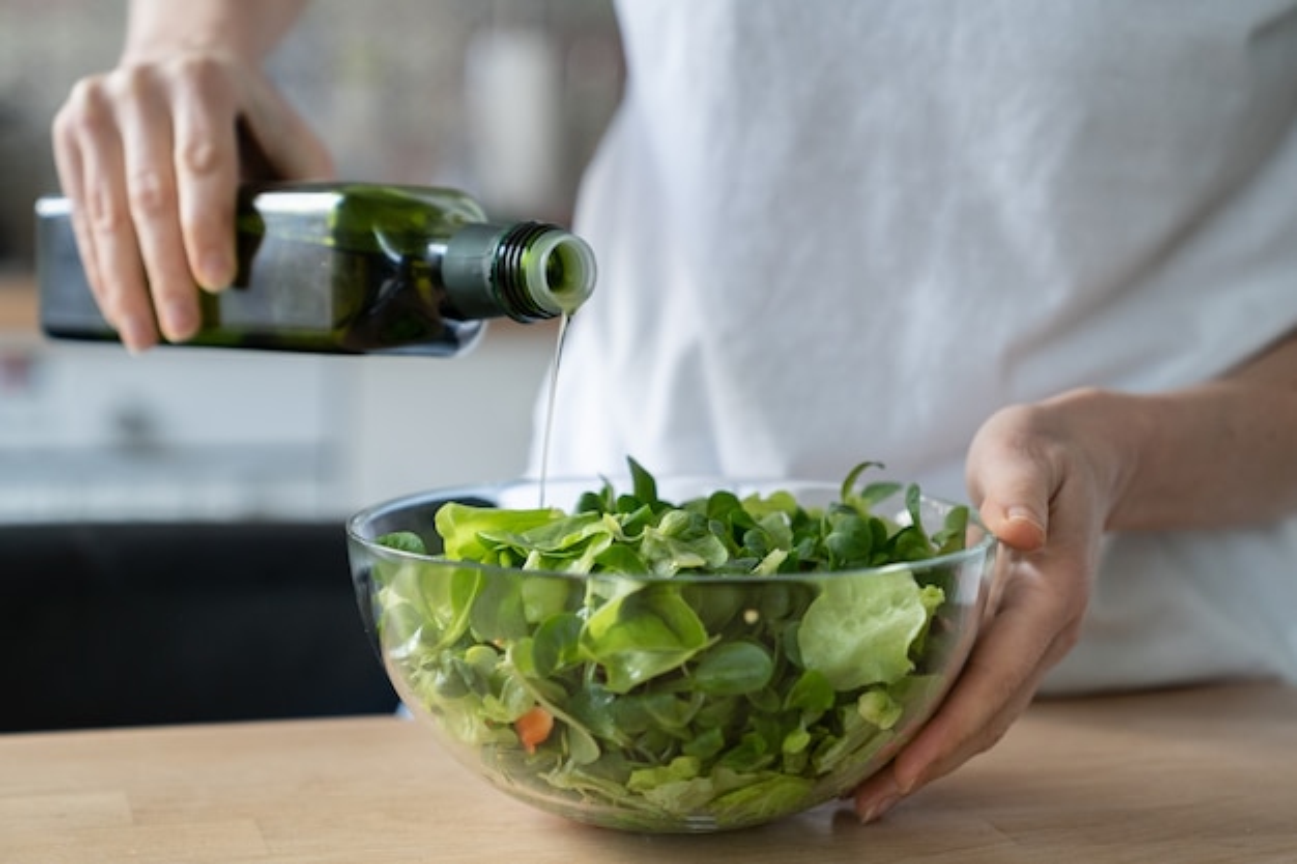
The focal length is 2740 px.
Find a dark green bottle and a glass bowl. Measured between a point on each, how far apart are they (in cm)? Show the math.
Dark green bottle: pixel (349, 274), depth ≈ 114.8 cm
Glass bowl: pixel (670, 666), depth ≈ 89.9 cm
Gap in the image plane ≈ 19.5 cm
Depth gap = 114.8 − 89.9 = 24.9 cm
Total distance = √(gap in the image plane² + depth gap²) = √(19.5² + 24.9²) = 31.6 cm
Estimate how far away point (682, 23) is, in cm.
127.7
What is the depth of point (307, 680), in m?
1.58
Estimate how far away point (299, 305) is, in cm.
116.3
